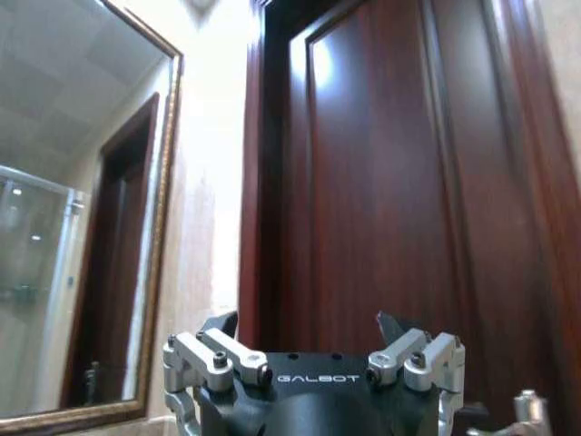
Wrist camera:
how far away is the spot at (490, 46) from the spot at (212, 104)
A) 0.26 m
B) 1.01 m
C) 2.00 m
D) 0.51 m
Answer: B
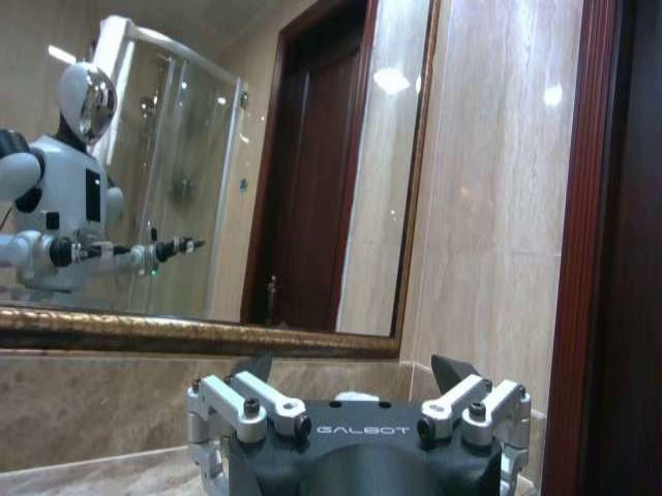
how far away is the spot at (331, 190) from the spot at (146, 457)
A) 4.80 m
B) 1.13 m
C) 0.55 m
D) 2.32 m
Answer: B
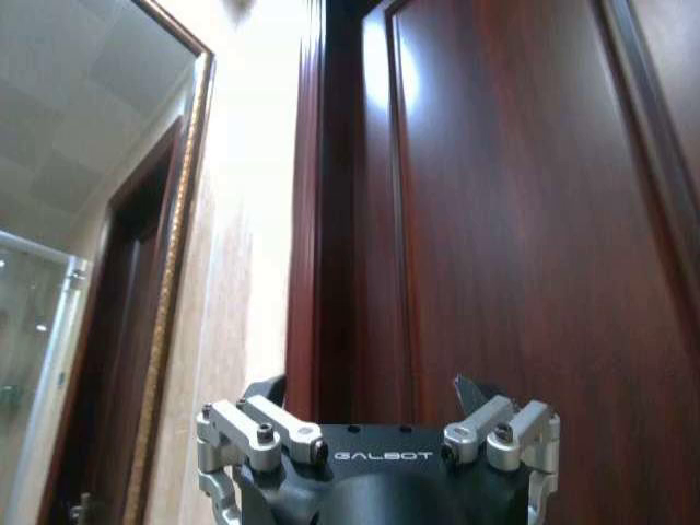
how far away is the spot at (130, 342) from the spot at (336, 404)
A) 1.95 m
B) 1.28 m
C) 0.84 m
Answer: B
